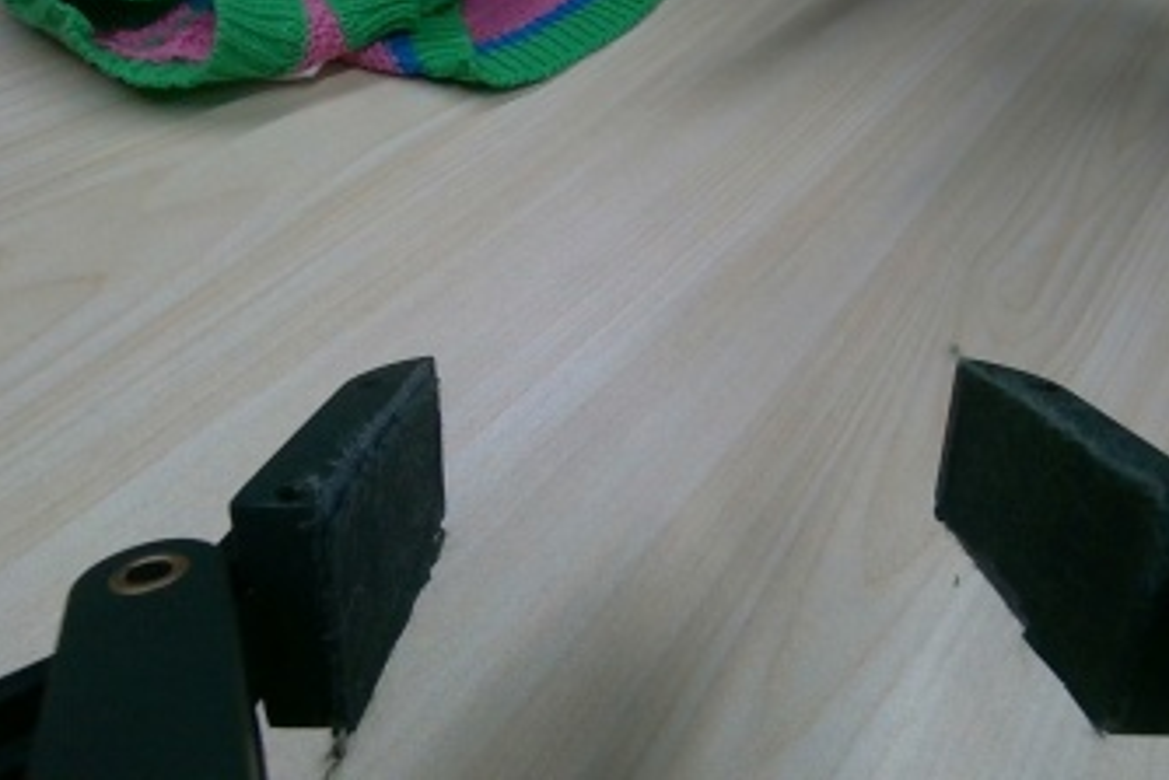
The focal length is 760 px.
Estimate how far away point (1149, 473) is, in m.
0.068
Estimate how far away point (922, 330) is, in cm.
19.1
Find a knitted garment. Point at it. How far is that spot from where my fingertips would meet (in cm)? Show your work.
Where the fingertips would meet: pixel (695, 404), depth ≈ 11.2 cm
Knitted garment: pixel (180, 15), depth ≈ 21.3 cm
Ahead = object depth − fingertip depth = 21.3 − 11.2 = 10.1 cm
Right of the fingertips ≈ -13.6 cm
Down from the fingertips ≈ -10.4 cm
Straight-line distance = √(ahead² + right² + down²) = √(10.1² + (-13.6)² + (-10.4)²) = 19.9 cm
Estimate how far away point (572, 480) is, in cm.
15.3
